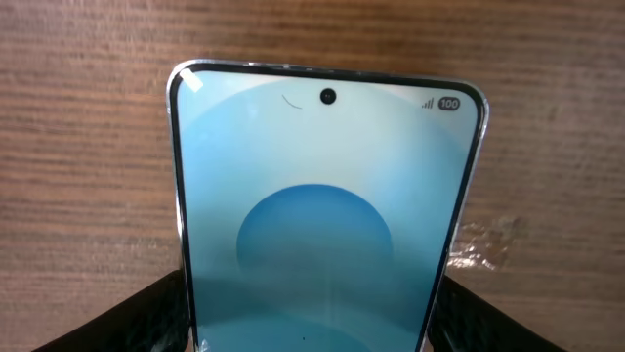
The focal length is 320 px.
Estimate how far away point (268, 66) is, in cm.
7.2
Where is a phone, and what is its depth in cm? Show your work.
Pixel: (324, 154)
Edges: (178, 205), (462, 205)
Apparent size = 462 − 178 = 284 px
True size ≈ 6.8 cm
Distance from the camera = focal length × true size / apparent size = 320 × 6.8 / 284 = 7.7 cm
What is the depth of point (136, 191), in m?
0.09
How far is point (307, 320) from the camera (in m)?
0.09
